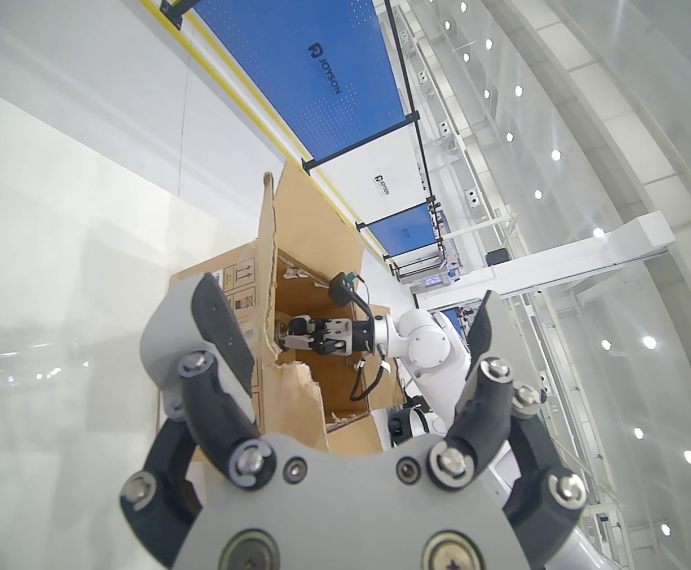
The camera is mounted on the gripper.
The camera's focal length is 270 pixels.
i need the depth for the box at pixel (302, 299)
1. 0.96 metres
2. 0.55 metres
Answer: 2. 0.55 metres
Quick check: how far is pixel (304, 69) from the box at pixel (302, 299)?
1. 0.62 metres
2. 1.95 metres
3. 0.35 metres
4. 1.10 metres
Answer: 2. 1.95 metres
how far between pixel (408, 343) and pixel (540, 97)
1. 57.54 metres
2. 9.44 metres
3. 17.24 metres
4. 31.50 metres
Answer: 2. 9.44 metres
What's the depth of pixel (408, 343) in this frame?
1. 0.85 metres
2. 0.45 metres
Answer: 2. 0.45 metres
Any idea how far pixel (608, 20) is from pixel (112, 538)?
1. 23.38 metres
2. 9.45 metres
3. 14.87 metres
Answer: 2. 9.45 metres
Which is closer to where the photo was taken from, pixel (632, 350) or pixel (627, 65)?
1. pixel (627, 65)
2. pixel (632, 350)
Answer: 1. pixel (627, 65)
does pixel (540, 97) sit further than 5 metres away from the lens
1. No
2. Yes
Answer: 2. Yes
